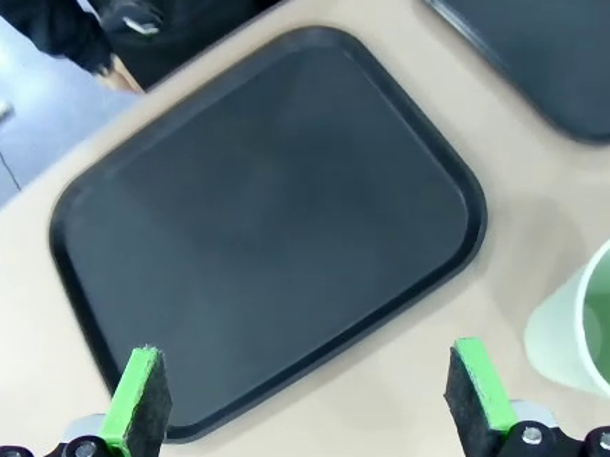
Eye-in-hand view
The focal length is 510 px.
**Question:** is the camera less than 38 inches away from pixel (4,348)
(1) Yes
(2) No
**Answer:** (1)

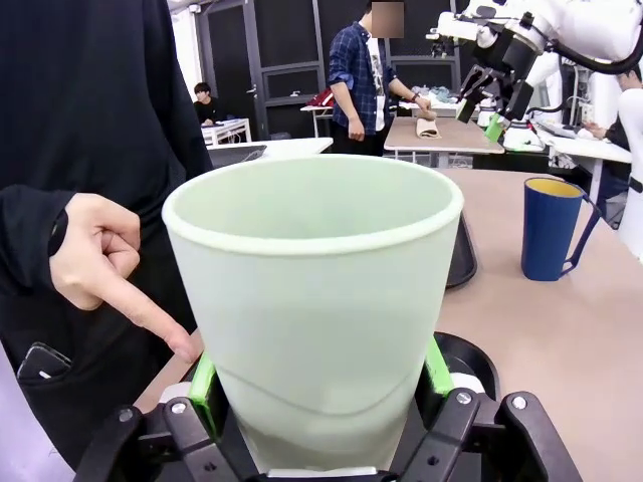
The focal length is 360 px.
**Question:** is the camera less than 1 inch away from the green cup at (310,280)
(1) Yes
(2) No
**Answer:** (2)

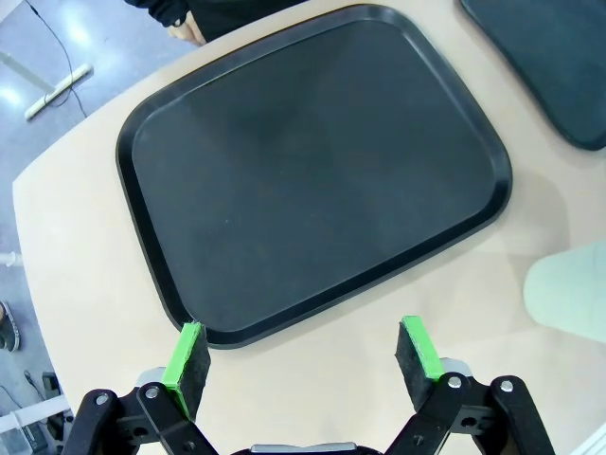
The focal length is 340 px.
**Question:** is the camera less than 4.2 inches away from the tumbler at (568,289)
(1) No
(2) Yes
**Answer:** (1)

